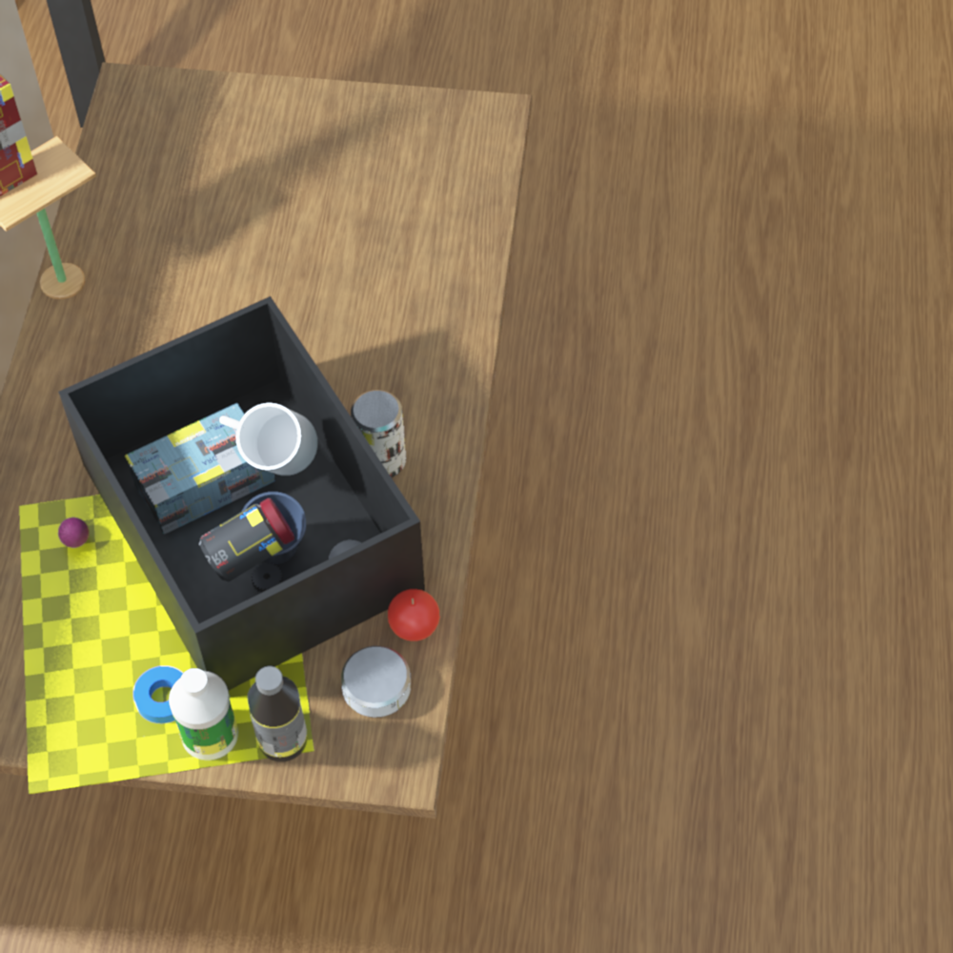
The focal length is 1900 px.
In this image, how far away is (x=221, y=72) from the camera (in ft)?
9.630

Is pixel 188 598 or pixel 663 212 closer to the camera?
pixel 188 598

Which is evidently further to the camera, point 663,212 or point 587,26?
point 587,26

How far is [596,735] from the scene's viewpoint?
2979mm

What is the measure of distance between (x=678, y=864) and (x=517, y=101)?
1181 mm

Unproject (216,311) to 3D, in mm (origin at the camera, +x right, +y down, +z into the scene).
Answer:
(-366, -233, 2684)

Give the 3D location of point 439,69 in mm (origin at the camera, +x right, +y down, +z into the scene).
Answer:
(-73, -806, 3764)

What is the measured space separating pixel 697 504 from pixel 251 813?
35.66 inches

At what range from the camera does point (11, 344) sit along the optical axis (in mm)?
3011

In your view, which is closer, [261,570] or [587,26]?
[261,570]

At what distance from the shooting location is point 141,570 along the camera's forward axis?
8.051 ft

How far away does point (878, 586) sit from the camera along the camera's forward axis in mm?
3118

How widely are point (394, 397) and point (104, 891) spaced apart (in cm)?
94.2

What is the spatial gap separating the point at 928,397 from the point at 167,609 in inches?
60.38

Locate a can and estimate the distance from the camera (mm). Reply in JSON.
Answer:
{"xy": [375, 680], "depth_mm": 2327}

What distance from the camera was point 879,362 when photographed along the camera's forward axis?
3363 millimetres

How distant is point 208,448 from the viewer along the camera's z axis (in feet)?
8.101

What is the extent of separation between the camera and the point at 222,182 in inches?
110.78

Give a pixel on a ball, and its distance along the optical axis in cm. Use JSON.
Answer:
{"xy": [73, 532], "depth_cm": 244.3}
